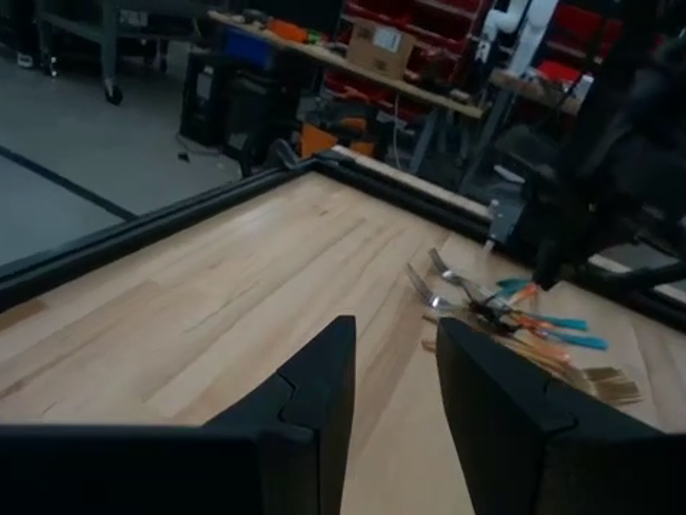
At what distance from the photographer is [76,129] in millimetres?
2801

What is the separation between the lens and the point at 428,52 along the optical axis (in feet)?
8.89

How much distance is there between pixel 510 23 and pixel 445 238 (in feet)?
6.82

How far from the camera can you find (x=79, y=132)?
2794 mm

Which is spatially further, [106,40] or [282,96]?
[106,40]

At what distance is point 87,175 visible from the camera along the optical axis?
2.37m

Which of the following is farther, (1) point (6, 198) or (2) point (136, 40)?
(2) point (136, 40)

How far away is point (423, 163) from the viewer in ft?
10.41

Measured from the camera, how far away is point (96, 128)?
2901 mm

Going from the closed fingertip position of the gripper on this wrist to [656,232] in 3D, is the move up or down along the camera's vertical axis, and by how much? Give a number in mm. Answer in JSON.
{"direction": "up", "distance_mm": 38}

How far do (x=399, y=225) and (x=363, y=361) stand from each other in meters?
0.32

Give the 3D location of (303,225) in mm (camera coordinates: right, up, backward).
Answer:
(-50, 41, -598)

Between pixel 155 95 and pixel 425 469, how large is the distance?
159.53 inches

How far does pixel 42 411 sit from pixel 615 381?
48.8cm

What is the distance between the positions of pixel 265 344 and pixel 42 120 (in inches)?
120.86

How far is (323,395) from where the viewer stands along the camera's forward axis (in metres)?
0.07

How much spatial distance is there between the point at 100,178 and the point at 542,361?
2457mm

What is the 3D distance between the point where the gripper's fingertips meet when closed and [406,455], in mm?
254

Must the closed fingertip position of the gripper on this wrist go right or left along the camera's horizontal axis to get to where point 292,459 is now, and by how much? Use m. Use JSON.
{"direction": "left", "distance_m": 0.019}

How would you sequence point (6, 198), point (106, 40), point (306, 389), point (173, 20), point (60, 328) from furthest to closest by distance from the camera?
point (173, 20) > point (106, 40) > point (6, 198) > point (60, 328) > point (306, 389)

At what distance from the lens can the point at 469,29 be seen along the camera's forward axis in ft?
10.51

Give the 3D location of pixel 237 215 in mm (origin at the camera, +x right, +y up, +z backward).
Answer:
(-128, 51, -572)

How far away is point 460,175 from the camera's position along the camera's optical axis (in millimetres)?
2984

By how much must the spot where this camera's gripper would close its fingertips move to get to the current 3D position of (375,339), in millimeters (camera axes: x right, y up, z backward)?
(16, -57, -325)

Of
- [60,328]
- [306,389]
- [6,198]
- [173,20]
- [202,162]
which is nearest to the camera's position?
[306,389]

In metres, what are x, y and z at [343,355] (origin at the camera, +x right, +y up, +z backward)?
(0.000, -0.017, -0.082)

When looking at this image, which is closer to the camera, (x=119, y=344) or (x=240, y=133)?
(x=119, y=344)
